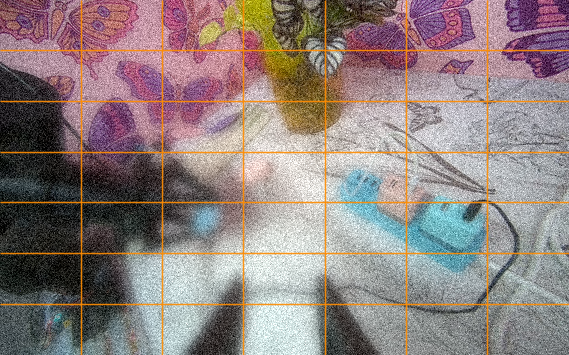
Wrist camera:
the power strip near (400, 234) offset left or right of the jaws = right 5.9 inches
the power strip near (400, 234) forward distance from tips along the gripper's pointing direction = 5.2 inches
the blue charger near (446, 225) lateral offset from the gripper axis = right 6.3 inches
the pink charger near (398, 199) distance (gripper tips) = 7.1 inches
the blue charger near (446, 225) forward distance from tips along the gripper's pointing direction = 3.6 inches
